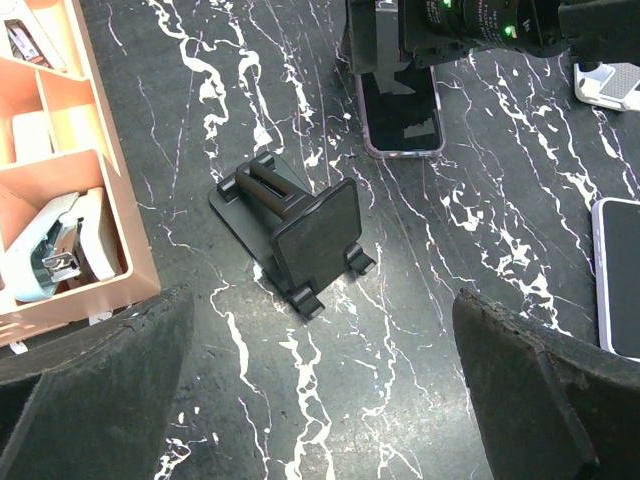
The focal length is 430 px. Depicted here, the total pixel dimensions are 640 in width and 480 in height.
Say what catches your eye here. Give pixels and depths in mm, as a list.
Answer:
- small white stand [613,85]: 421 mm
- black phone stand [305,235]: 273 mm
- stapler [53,250]: 238 mm

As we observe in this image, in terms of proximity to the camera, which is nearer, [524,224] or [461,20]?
[461,20]

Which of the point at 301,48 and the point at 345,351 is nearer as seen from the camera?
the point at 345,351

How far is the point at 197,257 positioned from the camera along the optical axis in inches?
13.47

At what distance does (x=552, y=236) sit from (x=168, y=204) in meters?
0.34

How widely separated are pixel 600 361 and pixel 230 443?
0.948 ft

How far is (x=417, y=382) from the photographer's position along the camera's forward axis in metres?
0.34

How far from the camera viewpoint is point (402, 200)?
381 millimetres

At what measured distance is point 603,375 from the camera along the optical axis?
0.233 feet

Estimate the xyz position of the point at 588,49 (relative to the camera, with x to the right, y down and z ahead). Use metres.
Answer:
(0.131, -0.093, 0.207)

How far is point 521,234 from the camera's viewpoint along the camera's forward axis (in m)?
0.39

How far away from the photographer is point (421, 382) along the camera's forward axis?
34.5cm

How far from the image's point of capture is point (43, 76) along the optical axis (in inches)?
11.68

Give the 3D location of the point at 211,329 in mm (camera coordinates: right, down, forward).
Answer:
(-82, 68, 331)

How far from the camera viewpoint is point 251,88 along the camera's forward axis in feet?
1.26

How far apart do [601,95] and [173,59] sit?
1.365 feet

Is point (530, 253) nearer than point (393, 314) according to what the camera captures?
No

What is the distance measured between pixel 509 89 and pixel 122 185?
14.55 inches
